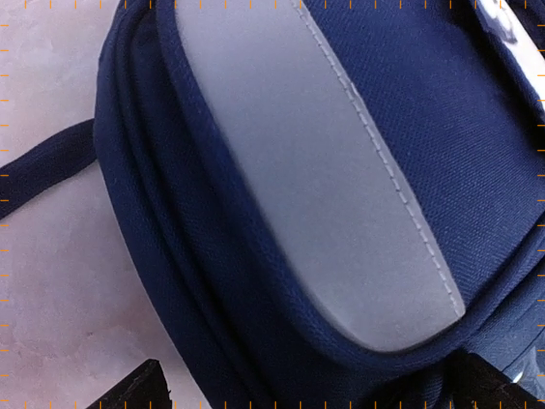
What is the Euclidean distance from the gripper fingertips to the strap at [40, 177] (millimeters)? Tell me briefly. Around 147 mm, I'd say.
